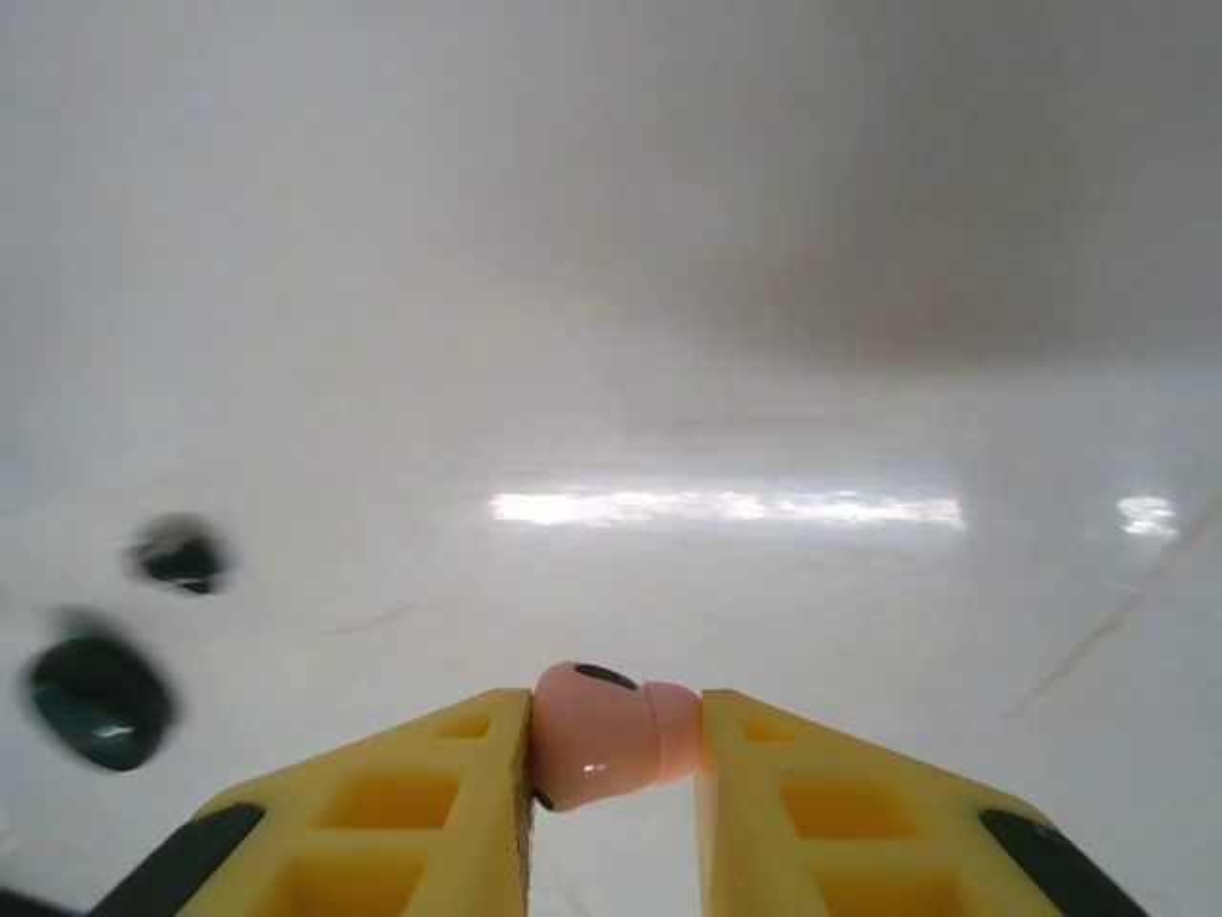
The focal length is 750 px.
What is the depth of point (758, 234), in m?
0.11
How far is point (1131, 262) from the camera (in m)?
0.10
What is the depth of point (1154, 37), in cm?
8.8
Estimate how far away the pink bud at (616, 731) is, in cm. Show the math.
True span ≈ 1.3 cm
Endpoints: (616, 673), (616, 795)
Span in the image = 795 - 673 = 122 px
Distance = focal length · true span / span in the image = 750 · 1.3 / 122 = 8.0 cm
